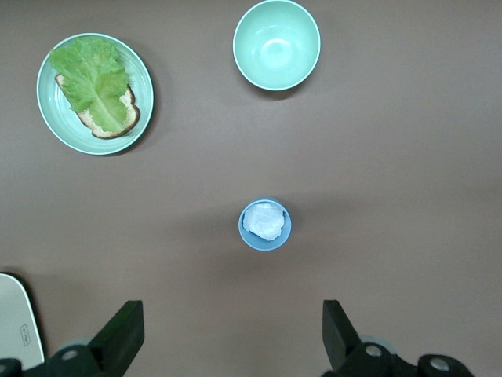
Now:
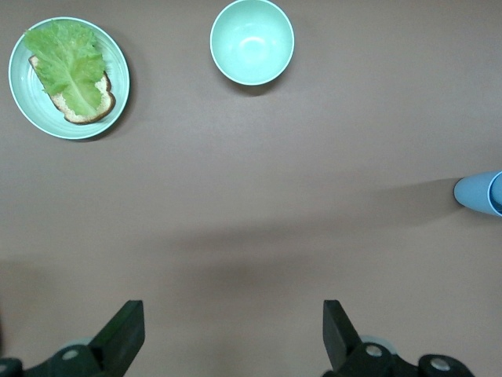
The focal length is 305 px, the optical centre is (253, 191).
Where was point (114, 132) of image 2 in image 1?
[140, 144]
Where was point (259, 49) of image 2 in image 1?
[282, 51]
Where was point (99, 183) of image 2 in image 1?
[128, 196]
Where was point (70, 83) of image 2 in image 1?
[95, 99]
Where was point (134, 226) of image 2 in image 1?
[165, 237]
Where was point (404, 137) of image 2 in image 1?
[438, 133]
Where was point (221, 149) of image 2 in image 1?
[248, 156]
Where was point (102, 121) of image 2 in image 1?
[128, 134]
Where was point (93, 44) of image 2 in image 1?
[116, 58]
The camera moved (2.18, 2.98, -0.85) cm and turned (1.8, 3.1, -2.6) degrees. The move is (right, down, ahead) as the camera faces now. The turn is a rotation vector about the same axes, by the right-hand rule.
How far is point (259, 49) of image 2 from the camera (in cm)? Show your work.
Same point in image 1: (282, 51)
Lens distortion: small
Without the rotation = (282, 51) rotated by (-1.8, -3.1, 2.6) degrees = (271, 64)
Disparity in y = 64 − 49 = 15 px
Pixels from centre = 64 − 191 = -127 px
Depth = (focal length × move down − pixels from centre × move ahead) / disparity = (305 × 2.98 − (-127) × (-0.85)) / 15 = (908.9 − 107.95) / 15 = 800.95 / 15 = 53.4 cm
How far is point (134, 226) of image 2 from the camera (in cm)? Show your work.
Same point in image 1: (165, 237)
Lens distortion: small
Without the rotation = (165, 237) rotated by (-1.8, -3.1, 2.6) degrees = (144, 243)
Disparity in y = 243 − 226 = 17 px
Pixels from centre = 243 − 191 = 52 px
Depth = (focal length × move down − pixels from centre × move ahead) / disparity = (305 × 2.98 − 52 × (-0.85)) / 17 = (908.9 − (-44.2)) / 17 = 953.1 / 17 = 56.1 cm
